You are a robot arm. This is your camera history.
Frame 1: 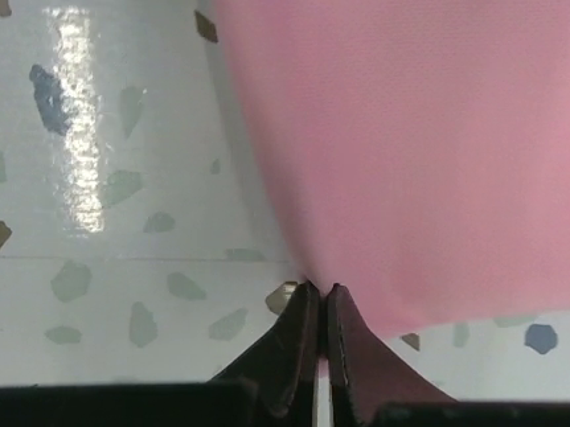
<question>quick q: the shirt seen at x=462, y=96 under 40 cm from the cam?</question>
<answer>Yes.</answer>
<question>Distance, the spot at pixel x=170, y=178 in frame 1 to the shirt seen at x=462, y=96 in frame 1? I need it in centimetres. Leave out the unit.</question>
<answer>9.3</answer>
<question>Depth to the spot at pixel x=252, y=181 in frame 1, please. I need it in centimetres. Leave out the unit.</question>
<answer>16.7</answer>
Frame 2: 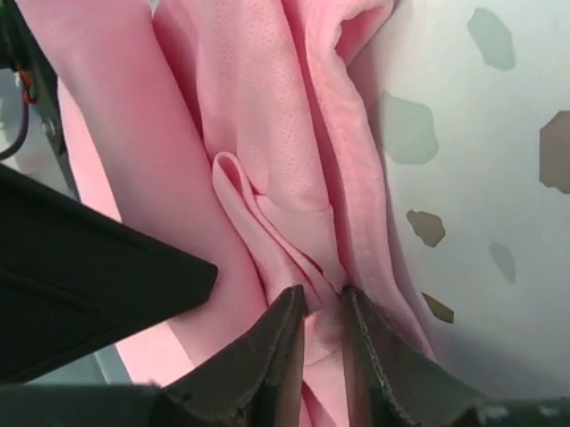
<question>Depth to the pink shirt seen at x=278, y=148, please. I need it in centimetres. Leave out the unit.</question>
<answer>12.9</answer>
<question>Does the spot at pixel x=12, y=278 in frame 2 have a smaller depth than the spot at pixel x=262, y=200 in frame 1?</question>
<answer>Yes.</answer>
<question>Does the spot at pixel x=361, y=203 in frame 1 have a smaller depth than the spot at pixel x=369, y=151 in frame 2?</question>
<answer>No.</answer>
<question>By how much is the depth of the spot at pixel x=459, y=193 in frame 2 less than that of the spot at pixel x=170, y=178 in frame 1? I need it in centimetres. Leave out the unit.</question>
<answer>6.3</answer>
